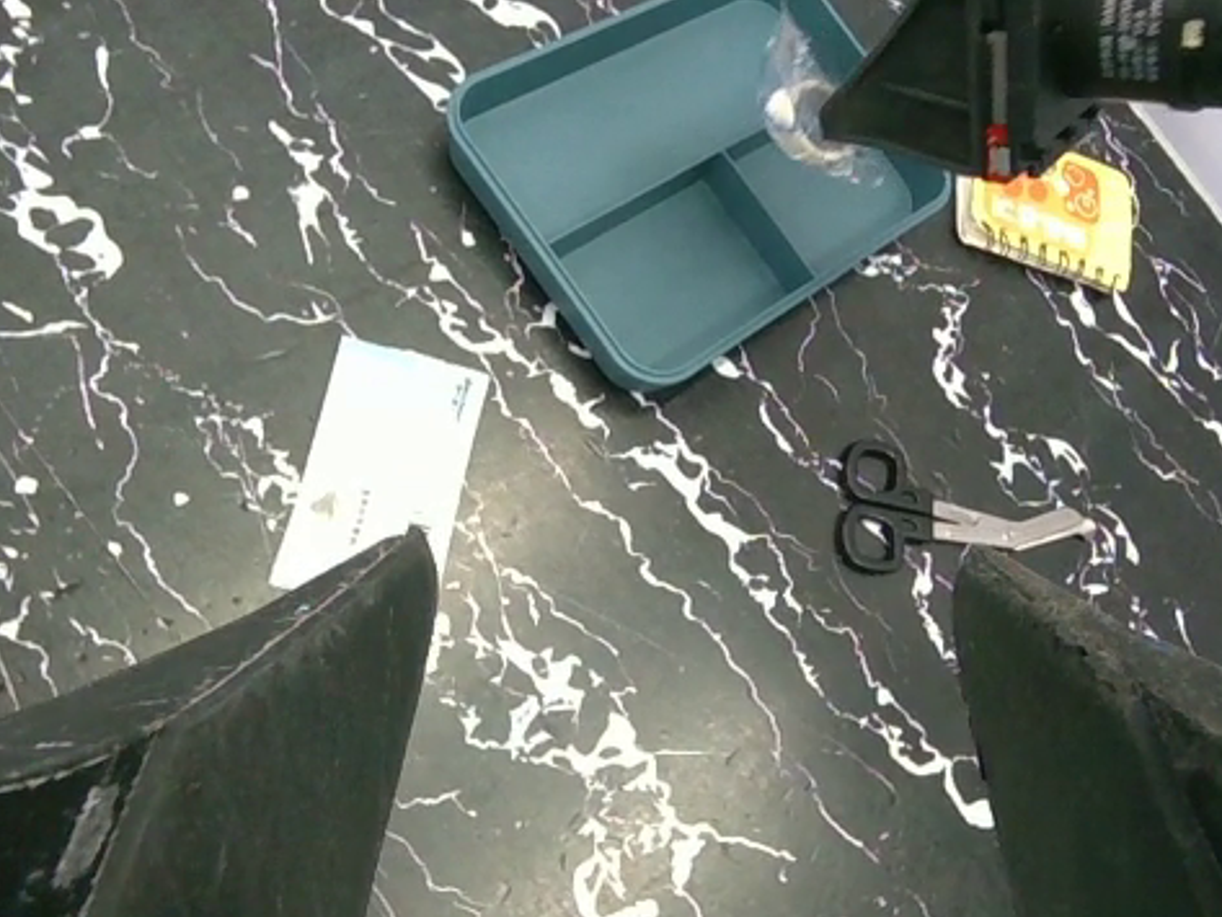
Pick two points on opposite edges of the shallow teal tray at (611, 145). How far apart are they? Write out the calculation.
True span ≈ 15.5 cm
Edge pixels: (602, 24), (792, 304)
Apparent span = √((792 - 602)² + (304 - 24)²) = 338 px
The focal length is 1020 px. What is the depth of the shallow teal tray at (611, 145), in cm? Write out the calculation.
Distance from the camera = focal length · true span / apparent span = 1020 · 15.5 / 338 = 46.8 cm
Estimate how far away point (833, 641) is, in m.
0.443
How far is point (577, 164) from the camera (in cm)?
46.1
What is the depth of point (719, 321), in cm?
46.5
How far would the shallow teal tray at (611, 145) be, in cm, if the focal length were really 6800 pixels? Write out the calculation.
Distance from the camera = focal length · true span / apparent span = 6800 · 15.5 / 338 = 311.8 cm
